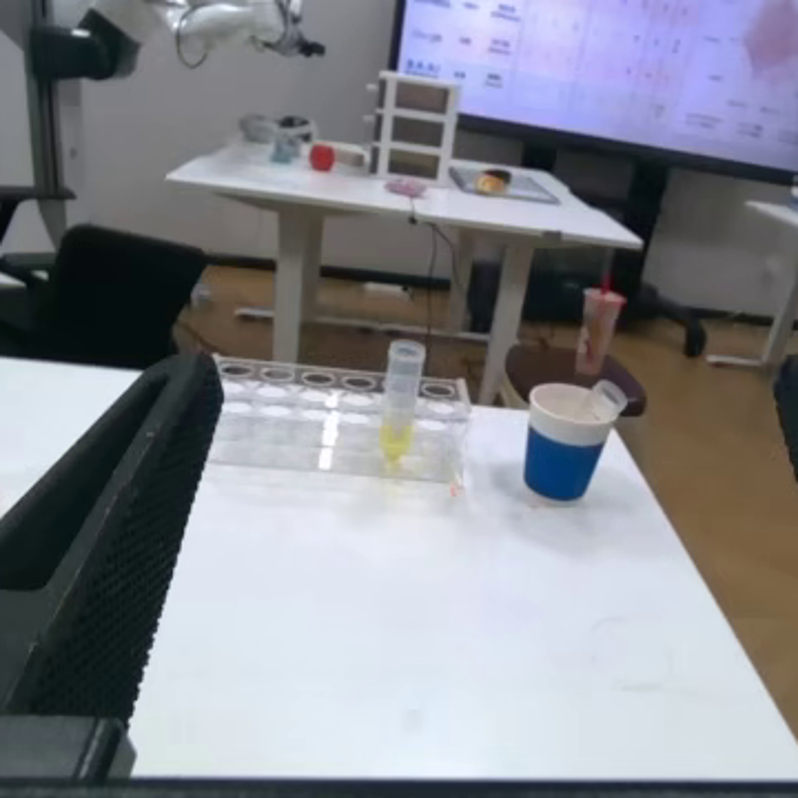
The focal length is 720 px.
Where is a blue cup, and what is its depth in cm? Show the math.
Location: (575, 413)
Edges: (571, 498), (579, 386)
Span in the image = √((579 − 571)² + (498 − 386)²) = 112 px
Physical span ≈ 10.3 cm
Distance from the camera = focal length × physical span ÷ span in the image = 720 × 10.3 ÷ 112 = 66.2 cm
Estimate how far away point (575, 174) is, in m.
3.250
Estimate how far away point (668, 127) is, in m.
3.007
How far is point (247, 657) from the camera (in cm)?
44.9
